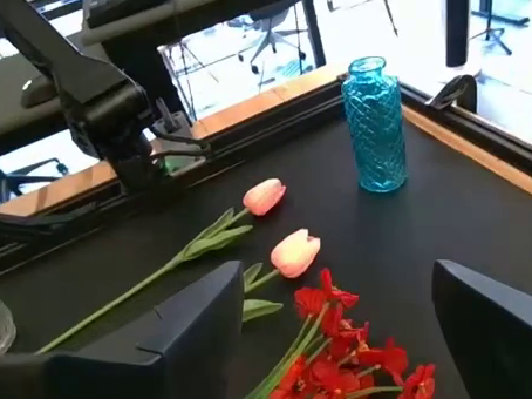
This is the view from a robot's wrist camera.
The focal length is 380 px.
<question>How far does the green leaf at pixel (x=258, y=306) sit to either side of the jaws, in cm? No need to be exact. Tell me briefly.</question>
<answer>For the green leaf at pixel (x=258, y=306): 5cm left.</answer>
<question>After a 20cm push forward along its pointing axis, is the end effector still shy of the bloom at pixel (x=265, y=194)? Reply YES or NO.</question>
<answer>YES.</answer>
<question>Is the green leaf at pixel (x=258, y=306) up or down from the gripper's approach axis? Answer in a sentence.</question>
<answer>Move down.</answer>
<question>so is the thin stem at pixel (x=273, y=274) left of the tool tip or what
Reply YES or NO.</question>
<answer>YES.</answer>
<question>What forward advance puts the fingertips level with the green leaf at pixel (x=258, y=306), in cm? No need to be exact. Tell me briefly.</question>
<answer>Roughly 17cm ahead of the tips.</answer>
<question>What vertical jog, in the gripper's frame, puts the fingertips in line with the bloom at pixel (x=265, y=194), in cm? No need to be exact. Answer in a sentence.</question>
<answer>In the gripper frame, the vertical correction needed to align with the bloom at pixel (x=265, y=194) is 7cm down.</answer>
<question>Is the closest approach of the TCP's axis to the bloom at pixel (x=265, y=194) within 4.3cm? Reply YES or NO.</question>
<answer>NO.</answer>
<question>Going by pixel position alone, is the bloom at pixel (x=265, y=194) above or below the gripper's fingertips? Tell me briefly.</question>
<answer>The bloom at pixel (x=265, y=194) appears above the gripper's fingertips in the picture.</answer>
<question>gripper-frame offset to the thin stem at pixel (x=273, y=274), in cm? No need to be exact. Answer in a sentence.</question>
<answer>The gripper should go 5cm left, 12cm down and 21cm forward.</answer>
